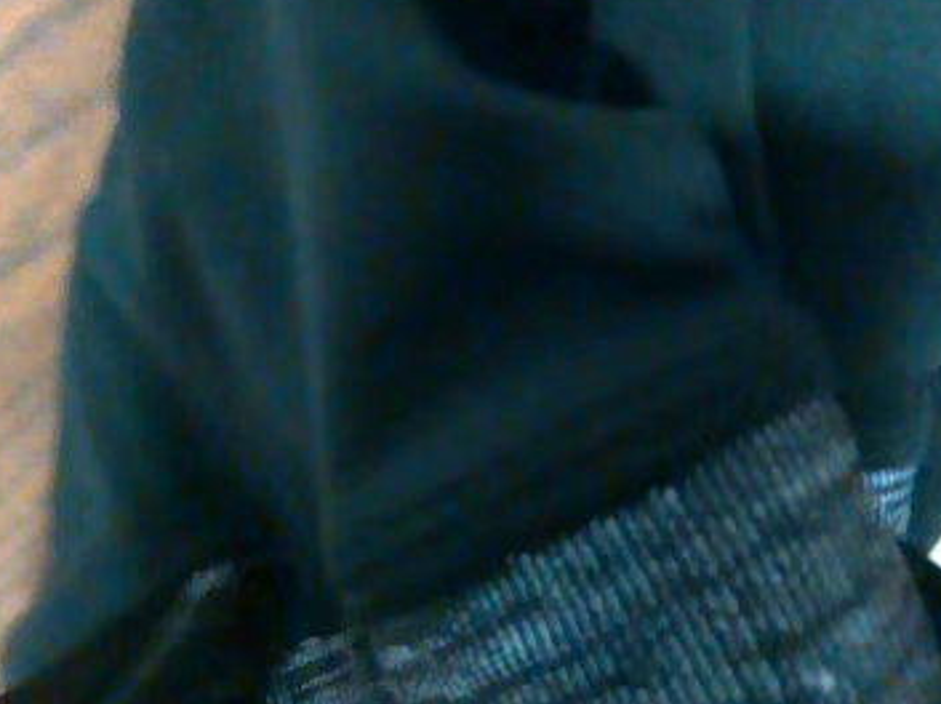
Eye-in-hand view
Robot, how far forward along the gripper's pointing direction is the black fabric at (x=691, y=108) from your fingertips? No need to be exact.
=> 2 centimetres.
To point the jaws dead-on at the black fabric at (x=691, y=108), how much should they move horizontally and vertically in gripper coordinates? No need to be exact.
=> Right by 1 centimetre, up by 5 centimetres.
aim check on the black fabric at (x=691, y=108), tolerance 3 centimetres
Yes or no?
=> No.
